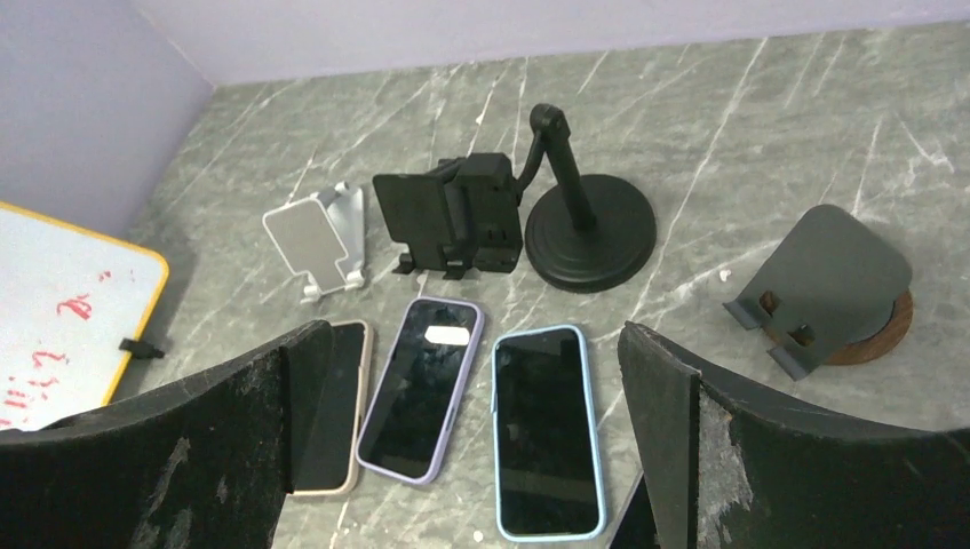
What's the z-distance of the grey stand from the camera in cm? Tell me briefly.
Maybe 29.5 cm.
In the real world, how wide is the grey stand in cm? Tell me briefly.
I'd put it at 9.7 cm.
